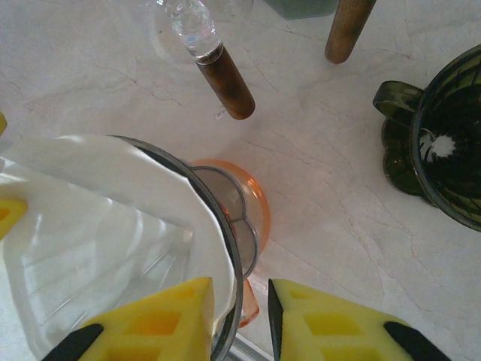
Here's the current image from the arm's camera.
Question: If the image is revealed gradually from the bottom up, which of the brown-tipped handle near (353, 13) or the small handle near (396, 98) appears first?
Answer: the small handle

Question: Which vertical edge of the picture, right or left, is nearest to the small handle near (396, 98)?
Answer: right

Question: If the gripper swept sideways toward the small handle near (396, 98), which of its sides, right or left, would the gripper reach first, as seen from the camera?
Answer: left

